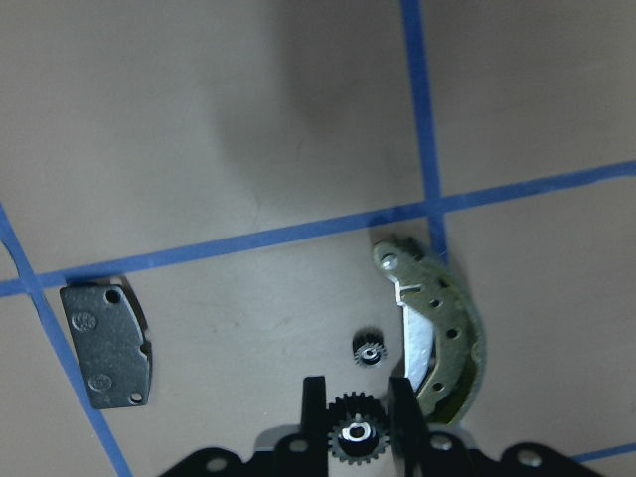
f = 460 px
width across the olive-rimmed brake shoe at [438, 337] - 1.8 in
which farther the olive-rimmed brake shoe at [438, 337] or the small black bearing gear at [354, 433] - the olive-rimmed brake shoe
